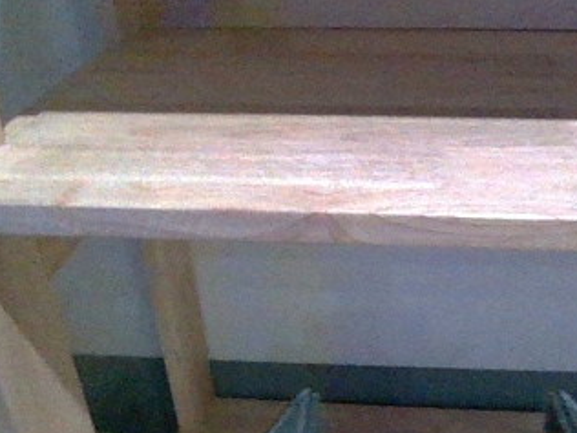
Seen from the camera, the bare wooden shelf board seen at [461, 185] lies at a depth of 325 millimetres.
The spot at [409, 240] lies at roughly 315 millimetres from the camera.
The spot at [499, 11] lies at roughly 532 millimetres from the camera.
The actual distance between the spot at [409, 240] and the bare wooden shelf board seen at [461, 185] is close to 36 millimetres.
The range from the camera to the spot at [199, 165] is 363 millimetres.
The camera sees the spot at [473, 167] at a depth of 340 millimetres.
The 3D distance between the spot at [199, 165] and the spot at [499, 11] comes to 290 millimetres.
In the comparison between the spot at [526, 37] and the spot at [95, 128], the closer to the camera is the spot at [95, 128].
